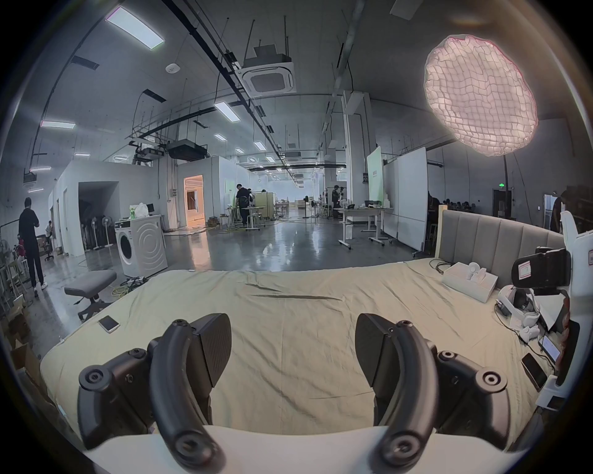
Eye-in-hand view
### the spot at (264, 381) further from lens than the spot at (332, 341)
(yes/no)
no

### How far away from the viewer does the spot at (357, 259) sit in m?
The depth is 2.59 meters.

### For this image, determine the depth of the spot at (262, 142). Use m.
I'd estimate 6.82 meters.

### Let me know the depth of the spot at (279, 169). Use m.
Around 6.94 meters.

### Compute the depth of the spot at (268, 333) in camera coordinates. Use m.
Close to 0.51 meters.

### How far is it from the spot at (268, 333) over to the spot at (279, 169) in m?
I'd say 7.19 meters.

